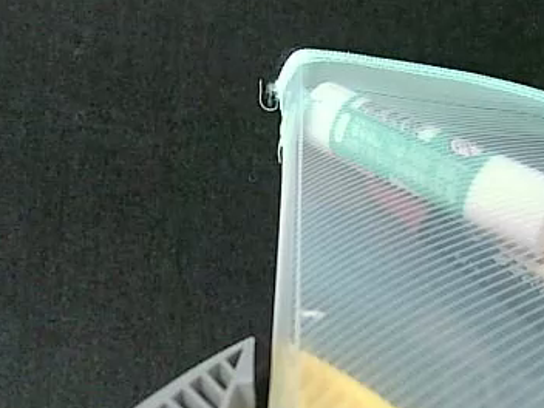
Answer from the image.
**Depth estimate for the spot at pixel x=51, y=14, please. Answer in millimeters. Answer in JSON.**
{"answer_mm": 243}

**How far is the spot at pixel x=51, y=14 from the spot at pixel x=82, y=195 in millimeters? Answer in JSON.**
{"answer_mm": 61}

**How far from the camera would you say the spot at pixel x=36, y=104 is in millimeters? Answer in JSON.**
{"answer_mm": 246}

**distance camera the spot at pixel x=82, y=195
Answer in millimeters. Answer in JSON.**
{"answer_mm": 248}

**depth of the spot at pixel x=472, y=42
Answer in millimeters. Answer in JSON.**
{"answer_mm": 240}

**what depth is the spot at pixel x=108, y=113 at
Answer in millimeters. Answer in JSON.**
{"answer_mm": 246}

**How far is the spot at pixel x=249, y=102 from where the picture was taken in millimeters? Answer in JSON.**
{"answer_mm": 244}

